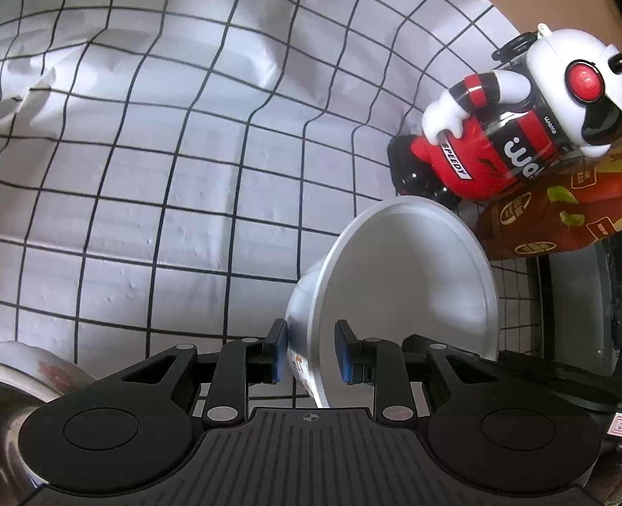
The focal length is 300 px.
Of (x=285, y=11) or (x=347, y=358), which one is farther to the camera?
(x=285, y=11)

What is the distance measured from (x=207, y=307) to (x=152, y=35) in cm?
19.5

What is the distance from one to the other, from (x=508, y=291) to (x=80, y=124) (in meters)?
0.493

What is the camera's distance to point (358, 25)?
19.4cm

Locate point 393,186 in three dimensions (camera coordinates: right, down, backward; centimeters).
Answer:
(7.8, -6.3, -27.1)

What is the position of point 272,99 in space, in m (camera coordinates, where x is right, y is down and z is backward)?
(-0.028, -0.113, -0.196)

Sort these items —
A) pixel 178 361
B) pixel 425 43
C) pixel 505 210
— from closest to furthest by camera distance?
pixel 178 361 < pixel 425 43 < pixel 505 210

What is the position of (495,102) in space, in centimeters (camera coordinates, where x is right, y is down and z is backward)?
(12.4, -10.1, -15.1)

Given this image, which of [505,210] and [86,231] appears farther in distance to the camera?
[505,210]

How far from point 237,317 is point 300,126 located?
0.526ft

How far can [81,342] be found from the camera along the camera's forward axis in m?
0.133

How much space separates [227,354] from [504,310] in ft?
1.200

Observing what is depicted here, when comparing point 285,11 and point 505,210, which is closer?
point 285,11

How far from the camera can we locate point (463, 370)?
7.7 cm

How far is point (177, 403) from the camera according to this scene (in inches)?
2.52

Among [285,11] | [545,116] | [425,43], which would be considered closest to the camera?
[545,116]

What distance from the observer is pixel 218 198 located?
0.637 feet

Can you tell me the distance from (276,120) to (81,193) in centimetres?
15.8

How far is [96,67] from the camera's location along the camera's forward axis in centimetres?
13.0

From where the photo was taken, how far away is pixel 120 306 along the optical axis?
0.150 metres

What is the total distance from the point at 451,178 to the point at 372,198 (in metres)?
0.073

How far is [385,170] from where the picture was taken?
10.68 inches

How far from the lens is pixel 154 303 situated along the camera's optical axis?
16.1 cm
